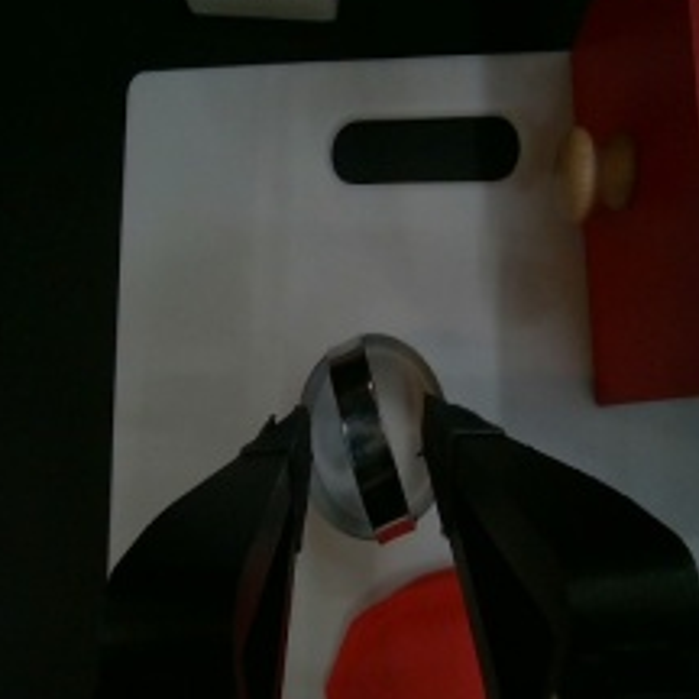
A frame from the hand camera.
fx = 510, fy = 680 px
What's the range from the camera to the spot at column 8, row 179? roughly 10.3 inches
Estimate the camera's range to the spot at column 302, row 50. roughly 10.0 inches
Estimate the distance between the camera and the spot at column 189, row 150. roughly 9.9 inches
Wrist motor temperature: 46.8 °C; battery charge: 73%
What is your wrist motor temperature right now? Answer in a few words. 46.8 °C
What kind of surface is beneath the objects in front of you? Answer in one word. Board
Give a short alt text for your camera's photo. Robot gripper around a shiny metallic object
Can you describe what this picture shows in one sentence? Two dark gripper fingers are on either side of a rounded, shiny metallic object above a white board, with a red object below it and a red box-like item with a wooden knob on the right.
